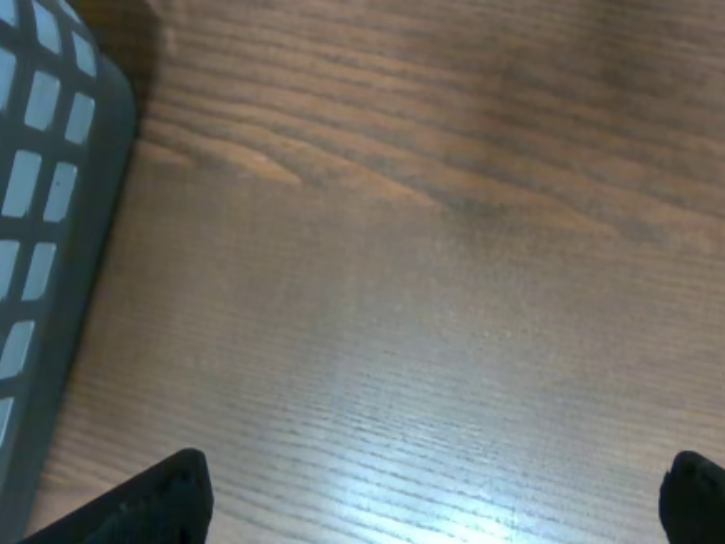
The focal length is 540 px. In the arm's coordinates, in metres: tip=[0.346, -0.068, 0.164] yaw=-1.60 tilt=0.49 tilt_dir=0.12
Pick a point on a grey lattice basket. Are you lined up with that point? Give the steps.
Grey lattice basket: pixel (14, 95)
Going straight down, the gripper lands at: (459, 368)
Gap right in the image ≈ -0.164 m
Gap up in the image ≈ 0.107 m
Image right, in the arm's axes = (cos(yaw), sin(yaw)) = (cos(-1.60), sin(-1.60)) = (-0.029, -1.000)
Image up, in the arm's axes = (-sin(yaw), cos(yaw)) = (1.000, -0.029)
Move = gap right × image right + gap up × image up = -0.164 × (-0.029, -1.000) + 0.107 × (1.000, -0.029) = (0.112, 0.161) m
Target = tip + move = (0.346, -0.068) + (0.112, 0.161) = (0.458, 0.093) m
Distance to move = √(0.112² + 0.161²) = 0.196 m
Lined up (within 0.02 m)? 0.196 ≥ 0.02, so no
